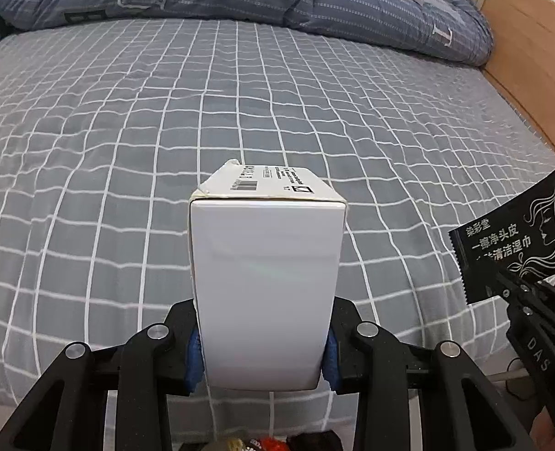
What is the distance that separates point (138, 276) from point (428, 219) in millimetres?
327

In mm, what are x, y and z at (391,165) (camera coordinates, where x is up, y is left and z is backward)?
(80, -156, -358)

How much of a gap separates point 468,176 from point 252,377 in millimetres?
486

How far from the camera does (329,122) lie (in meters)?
0.38

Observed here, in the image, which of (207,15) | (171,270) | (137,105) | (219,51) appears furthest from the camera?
(207,15)

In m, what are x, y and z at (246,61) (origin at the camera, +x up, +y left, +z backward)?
(0.316, 0.057, -0.477)

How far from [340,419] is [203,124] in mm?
356

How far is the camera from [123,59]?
0.42m

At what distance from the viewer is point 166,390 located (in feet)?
0.21

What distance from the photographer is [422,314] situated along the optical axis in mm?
236

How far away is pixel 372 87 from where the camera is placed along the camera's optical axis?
0.52 m

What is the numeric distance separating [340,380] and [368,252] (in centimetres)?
21.1

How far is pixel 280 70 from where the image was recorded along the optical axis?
1.546ft

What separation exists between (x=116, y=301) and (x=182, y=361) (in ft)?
0.52

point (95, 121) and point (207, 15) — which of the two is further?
point (207, 15)

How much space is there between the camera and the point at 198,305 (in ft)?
0.25

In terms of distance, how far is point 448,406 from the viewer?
0.05 m

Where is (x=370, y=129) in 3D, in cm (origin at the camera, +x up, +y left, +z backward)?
(14.4, -14.3, -39.7)

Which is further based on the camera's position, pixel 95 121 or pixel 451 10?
pixel 451 10

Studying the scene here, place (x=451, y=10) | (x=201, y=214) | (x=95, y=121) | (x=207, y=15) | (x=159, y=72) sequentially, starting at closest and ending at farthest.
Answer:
1. (x=201, y=214)
2. (x=95, y=121)
3. (x=159, y=72)
4. (x=207, y=15)
5. (x=451, y=10)

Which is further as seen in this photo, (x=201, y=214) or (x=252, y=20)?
(x=252, y=20)

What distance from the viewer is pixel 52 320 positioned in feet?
0.53

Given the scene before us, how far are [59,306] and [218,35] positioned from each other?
639mm
